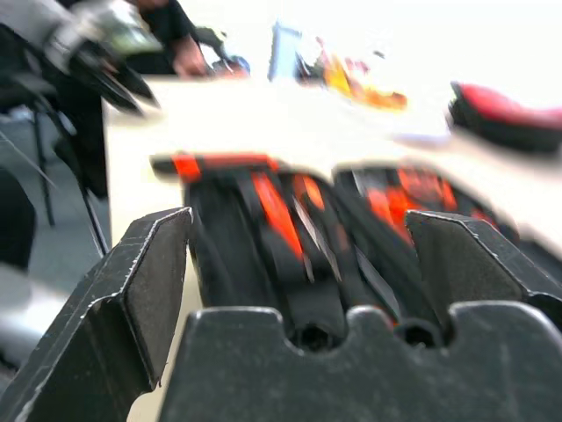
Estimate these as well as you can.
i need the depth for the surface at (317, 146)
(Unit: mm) Approximately 468 mm.
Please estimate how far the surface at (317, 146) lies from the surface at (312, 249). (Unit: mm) It comes to 245 mm.
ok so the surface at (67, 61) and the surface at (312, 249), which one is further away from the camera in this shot That's the surface at (67, 61).
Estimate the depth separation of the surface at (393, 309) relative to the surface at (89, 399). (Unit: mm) Roughly 161 mm farther from the camera.
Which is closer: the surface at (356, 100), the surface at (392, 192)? Closer: the surface at (392, 192)
